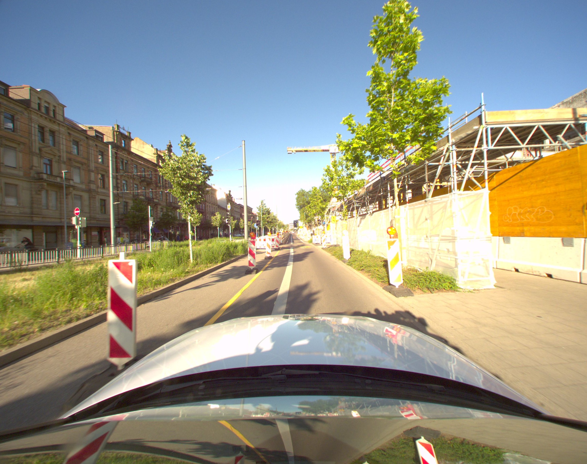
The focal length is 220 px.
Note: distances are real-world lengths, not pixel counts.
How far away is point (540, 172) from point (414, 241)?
11.2 ft

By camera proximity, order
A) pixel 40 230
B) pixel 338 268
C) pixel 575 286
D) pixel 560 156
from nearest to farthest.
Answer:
pixel 575 286 < pixel 560 156 < pixel 338 268 < pixel 40 230

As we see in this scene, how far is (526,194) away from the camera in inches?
237

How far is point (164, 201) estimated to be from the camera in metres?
50.3

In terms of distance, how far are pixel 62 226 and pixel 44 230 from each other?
1727mm

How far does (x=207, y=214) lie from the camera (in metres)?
75.8

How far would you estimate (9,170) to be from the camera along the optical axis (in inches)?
910

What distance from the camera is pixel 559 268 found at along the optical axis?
207 inches

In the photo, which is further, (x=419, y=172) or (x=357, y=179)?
(x=357, y=179)

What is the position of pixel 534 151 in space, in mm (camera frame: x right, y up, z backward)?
(6791, 2227, -6300)

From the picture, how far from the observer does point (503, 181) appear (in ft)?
21.8

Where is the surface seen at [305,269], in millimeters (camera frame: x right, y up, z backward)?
(315, -1566, -9024)

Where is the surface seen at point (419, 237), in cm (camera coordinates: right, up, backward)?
(371, -19, -669)

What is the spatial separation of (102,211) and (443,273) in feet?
150

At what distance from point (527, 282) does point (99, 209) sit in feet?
152

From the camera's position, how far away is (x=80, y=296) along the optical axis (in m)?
4.84

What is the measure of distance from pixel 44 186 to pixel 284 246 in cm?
2870

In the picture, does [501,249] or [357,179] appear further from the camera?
[357,179]

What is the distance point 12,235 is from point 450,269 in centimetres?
3839

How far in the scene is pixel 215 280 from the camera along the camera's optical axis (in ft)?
23.1

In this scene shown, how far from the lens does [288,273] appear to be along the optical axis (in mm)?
8123

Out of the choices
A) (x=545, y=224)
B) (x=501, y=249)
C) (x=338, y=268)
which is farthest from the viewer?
(x=338, y=268)

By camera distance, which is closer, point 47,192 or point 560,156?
point 560,156
